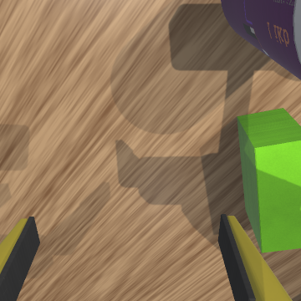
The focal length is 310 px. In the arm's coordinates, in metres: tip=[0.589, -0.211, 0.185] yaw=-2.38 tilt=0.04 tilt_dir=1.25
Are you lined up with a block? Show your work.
Block: pixel (276, 178)
Spot straight below the gripper: (142, 112)
Offset right in the picture ≈ 0.082 m
Offset up in the picture ≈ -0.024 m
Picture right, in the arm's axes = (cos(yaw), sin(yaw)) = (cos(-2.38), sin(-2.38)) = (-0.724, -0.690)
Picture up, in the arm's axes = (-sin(yaw), cos(yaw)) = (0.690, -0.724)
Move = offset right × picture right + offset up × picture up = 0.082 × (-0.724, -0.690) + (-0.024) × (0.690, -0.724) = (-0.076, -0.039) m
Goal = tip + move = (0.589, -0.211) + (-0.076, -0.039) = (0.513, -0.250) m
Distance to move = √((-0.076)² + (-0.039)²) = 0.085 m
Lined up (within 0.02 m)? 0.085 ≥ 0.02, so no
